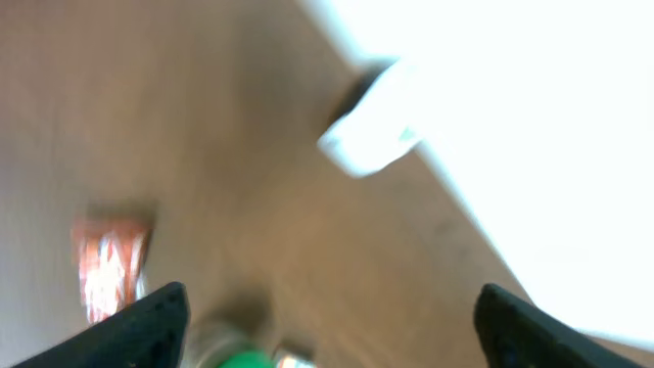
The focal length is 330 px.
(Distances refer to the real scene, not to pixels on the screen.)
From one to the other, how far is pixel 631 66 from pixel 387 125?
0.822 feet

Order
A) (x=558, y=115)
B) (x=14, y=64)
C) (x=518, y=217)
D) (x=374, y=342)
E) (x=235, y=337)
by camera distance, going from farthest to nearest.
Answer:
(x=518, y=217), (x=374, y=342), (x=558, y=115), (x=235, y=337), (x=14, y=64)

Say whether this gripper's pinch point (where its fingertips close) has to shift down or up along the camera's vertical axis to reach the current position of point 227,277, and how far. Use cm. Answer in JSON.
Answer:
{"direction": "down", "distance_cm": 6.7}

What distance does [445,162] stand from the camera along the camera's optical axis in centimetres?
55.5

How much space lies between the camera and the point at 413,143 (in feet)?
1.82

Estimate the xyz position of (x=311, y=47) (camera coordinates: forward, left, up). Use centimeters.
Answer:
(45.2, 2.5, 18.6)

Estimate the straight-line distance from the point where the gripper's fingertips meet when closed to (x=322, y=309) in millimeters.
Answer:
362

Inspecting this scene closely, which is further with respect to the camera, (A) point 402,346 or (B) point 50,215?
(A) point 402,346

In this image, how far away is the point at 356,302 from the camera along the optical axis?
18.54 inches

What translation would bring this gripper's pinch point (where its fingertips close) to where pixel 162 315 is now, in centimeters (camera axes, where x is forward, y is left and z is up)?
(-0.9, 4.3, -0.1)

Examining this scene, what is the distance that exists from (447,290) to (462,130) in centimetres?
30.5

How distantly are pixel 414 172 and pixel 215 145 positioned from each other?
0.35 metres

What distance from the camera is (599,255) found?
56.7 centimetres

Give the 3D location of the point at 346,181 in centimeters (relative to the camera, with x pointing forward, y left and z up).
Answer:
(47.5, -2.5, 0.4)

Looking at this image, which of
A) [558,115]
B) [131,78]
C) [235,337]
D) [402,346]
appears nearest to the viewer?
[131,78]

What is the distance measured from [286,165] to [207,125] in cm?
10.5

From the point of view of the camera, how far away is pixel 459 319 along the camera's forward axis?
0.63 metres

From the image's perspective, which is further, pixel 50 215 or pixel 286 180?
pixel 286 180

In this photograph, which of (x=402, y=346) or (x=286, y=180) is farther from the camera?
(x=402, y=346)

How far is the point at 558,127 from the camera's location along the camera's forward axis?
0.41 m

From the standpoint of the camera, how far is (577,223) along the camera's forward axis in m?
0.53

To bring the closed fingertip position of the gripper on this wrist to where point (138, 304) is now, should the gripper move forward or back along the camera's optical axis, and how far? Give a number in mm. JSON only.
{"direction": "back", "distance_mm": 17}

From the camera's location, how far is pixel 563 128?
0.41 metres

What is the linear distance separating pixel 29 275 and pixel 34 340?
0.05 metres

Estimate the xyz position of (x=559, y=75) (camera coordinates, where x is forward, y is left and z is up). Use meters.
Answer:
(0.364, -0.255, 0.121)

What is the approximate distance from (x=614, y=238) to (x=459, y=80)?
374 mm

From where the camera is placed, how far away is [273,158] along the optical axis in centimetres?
40.3
